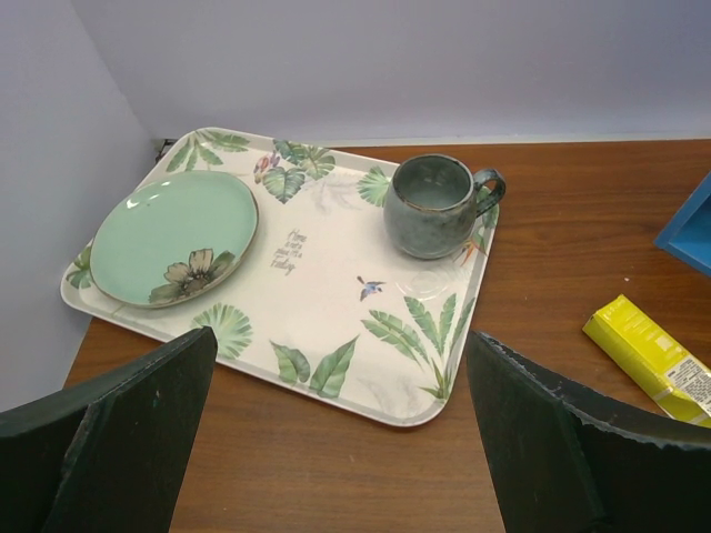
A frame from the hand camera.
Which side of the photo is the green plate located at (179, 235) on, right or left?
left
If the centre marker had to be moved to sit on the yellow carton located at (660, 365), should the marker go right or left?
right
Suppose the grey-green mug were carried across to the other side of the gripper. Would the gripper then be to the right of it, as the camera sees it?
yes
